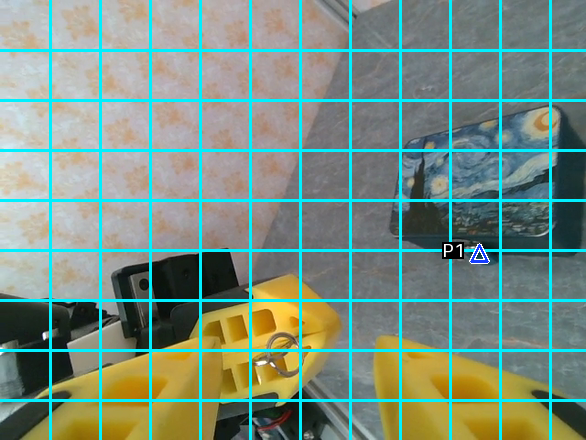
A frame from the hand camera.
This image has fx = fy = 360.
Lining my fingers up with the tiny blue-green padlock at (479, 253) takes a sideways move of 19.6cm to the right.
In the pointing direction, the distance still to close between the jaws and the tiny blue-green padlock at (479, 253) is 25.9cm.
